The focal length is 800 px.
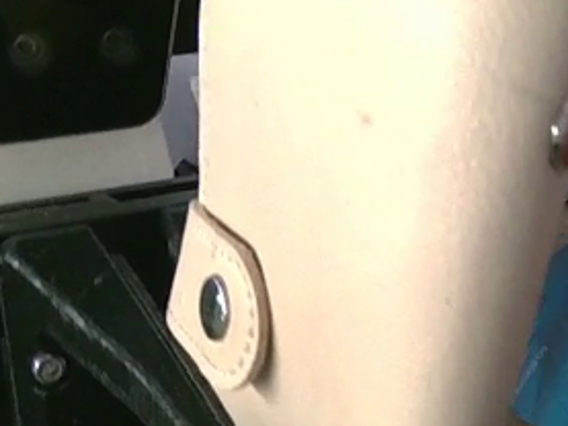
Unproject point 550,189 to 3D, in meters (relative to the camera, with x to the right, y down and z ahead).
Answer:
(0.024, -0.002, 0.073)

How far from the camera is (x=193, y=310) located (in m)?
0.129

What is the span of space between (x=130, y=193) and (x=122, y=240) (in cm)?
1.6

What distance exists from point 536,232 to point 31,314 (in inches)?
4.42

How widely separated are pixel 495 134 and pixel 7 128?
123 mm

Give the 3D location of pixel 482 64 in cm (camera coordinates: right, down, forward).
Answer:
(1.7, -1.3, 7.0)

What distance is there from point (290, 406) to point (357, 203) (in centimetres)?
3.7

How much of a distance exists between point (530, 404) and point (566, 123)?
27.5cm

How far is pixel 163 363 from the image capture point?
0.140m

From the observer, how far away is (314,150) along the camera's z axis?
0.309ft

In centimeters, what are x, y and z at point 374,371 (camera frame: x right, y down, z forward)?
(1.0, 1.7, 8.6)

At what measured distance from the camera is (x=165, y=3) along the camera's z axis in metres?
0.165

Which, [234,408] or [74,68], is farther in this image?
[74,68]

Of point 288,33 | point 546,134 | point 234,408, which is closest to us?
point 546,134

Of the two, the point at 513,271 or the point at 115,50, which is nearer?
the point at 513,271

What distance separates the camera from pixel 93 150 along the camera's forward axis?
18.1 centimetres

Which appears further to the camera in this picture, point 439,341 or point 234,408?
point 234,408

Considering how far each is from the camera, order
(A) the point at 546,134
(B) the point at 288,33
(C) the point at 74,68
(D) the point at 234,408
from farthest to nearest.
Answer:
(C) the point at 74,68 → (D) the point at 234,408 → (B) the point at 288,33 → (A) the point at 546,134

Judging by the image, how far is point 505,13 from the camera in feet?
0.225

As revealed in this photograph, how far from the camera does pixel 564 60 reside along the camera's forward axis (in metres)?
0.069

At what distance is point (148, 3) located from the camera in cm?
16.3

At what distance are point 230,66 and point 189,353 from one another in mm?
47

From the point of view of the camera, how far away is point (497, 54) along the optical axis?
0.227ft
